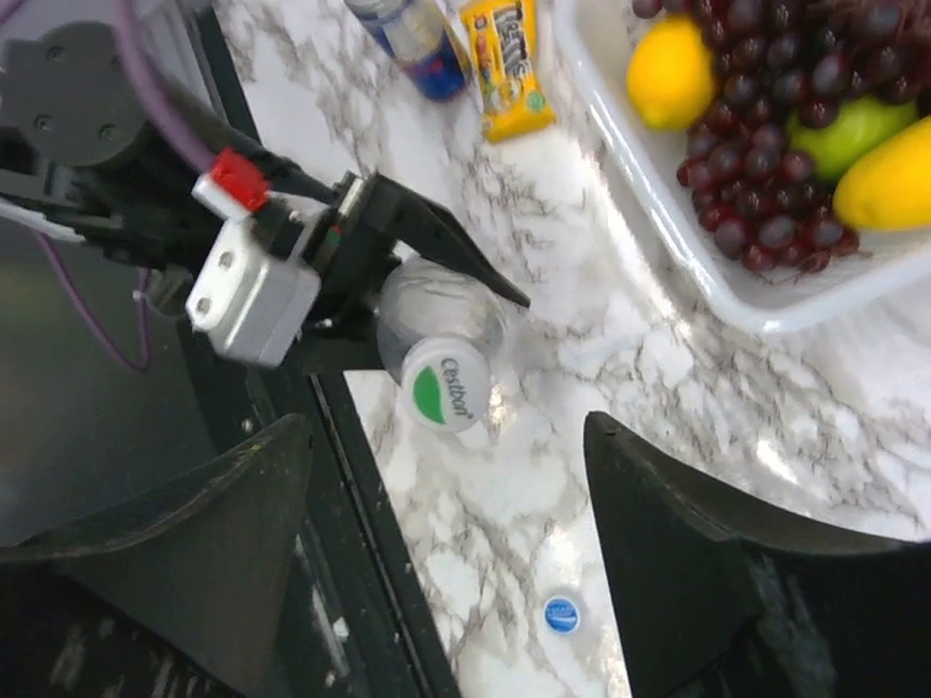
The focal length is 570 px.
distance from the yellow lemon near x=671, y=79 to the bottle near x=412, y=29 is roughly 18.5 centimetres
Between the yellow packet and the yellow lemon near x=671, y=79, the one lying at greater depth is the yellow packet.
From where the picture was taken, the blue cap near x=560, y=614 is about 42.4 centimetres away.
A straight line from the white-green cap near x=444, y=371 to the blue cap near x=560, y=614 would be 30.6 centimetres long.
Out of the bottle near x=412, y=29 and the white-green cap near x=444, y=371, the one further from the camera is the bottle.
